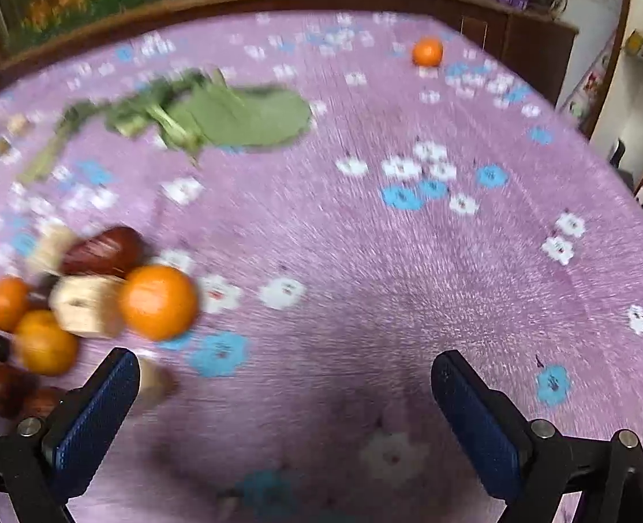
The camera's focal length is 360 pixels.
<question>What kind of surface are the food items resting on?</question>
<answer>They are on a surface covered with a purple cloth patterned with white and blue flowers.</answer>
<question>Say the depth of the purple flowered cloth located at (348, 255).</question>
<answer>189 mm</answer>
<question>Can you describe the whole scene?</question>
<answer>A purple flowered cloth covers a wide surface, with a cluster of small orange fruits, shiny reddish-brown items and pale chunks on the left. Leafy greens lie behind them, and a single orange item sits alone near the far edge. Two dark gripper fingers reach in from the bottom, and dark wooden furniture is visible in the background.</answer>
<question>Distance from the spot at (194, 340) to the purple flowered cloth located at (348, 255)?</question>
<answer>90 mm</answer>
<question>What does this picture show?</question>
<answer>It shows a robot gripper over a purple flowered cloth with small orange fruits, leafy greens and other food pieces on it.</answer>
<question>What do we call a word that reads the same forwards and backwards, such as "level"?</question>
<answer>A word like that is called a palindrome.</answer>
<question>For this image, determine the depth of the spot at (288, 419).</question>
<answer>135 mm</answer>
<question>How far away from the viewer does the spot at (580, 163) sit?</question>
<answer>245 mm</answer>
